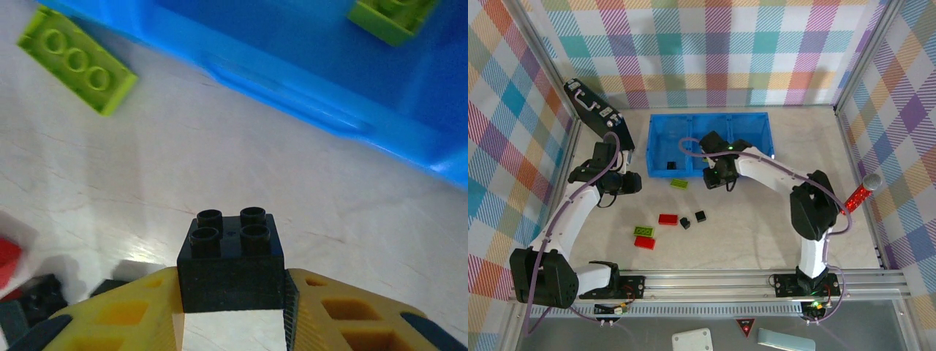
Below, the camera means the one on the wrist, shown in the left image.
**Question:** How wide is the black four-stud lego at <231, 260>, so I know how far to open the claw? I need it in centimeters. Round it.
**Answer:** 3 centimeters, roughly.

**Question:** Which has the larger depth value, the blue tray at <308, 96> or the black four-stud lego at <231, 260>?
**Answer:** The farther one is the blue tray.

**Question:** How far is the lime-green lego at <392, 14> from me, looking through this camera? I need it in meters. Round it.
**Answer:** It's about 0.14 meters away.

